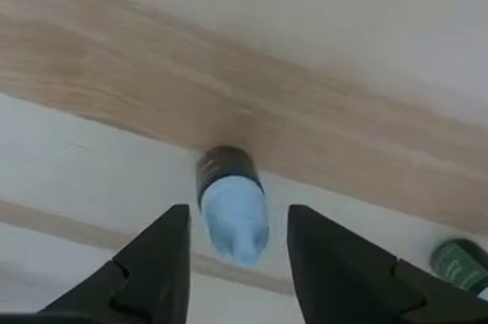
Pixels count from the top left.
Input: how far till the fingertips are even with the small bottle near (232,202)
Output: Around 0.9 centimeters to go.
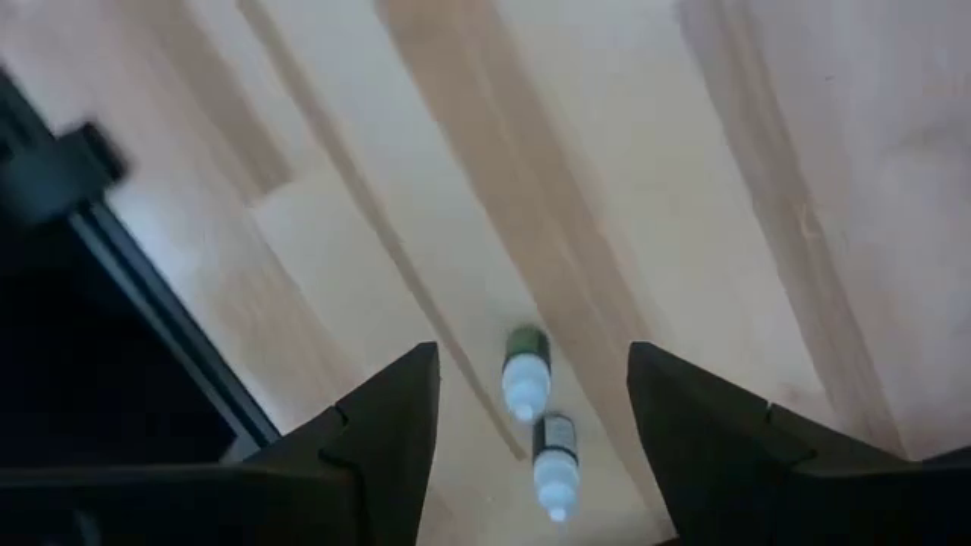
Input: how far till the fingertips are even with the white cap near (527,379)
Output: Around 5.7 centimeters to go.
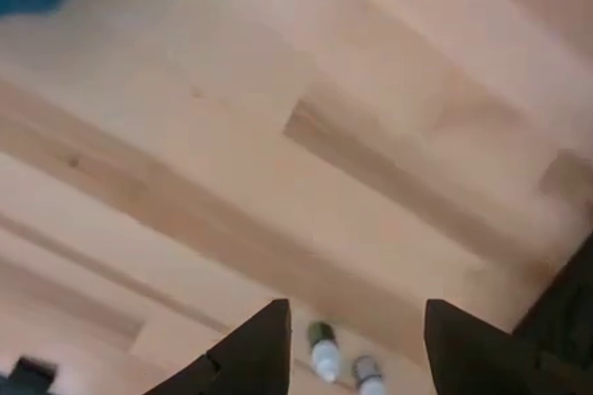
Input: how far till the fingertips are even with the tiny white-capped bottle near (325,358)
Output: Around 12.7 centimeters to go.
